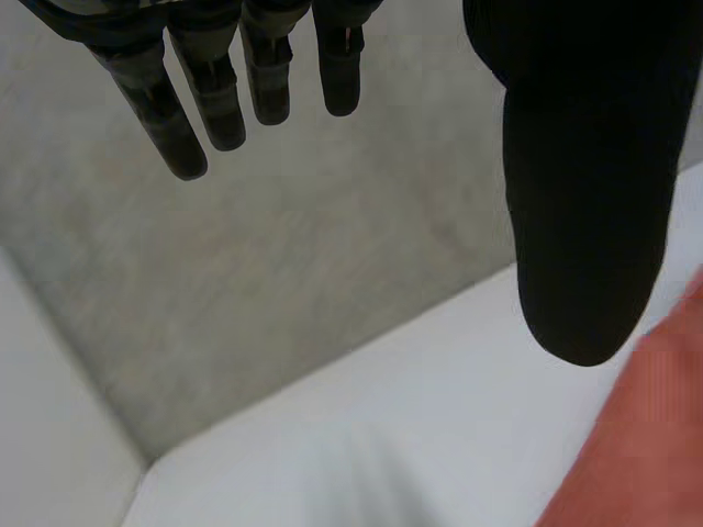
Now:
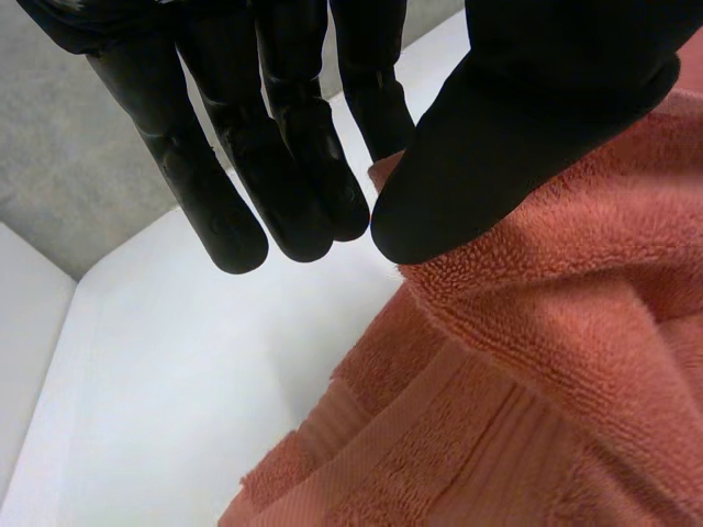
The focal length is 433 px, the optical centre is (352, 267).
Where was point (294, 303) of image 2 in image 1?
out of view
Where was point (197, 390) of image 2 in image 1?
out of view
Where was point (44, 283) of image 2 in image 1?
[118, 472]
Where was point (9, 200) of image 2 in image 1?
[114, 385]
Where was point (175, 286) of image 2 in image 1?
[234, 512]
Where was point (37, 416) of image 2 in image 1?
out of view
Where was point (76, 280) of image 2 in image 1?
[149, 463]
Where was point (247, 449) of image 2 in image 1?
out of view
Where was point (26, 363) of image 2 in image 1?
out of view
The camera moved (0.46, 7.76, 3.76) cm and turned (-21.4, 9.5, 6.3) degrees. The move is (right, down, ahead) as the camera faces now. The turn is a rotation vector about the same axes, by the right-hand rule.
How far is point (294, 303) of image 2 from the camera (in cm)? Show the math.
Same point in image 1: out of view, so can't triangulate
Depth by eye ≈ 32.7 cm
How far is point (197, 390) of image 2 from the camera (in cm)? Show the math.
Same point in image 1: out of view, so can't triangulate
Depth by eye ≈ 31.0 cm
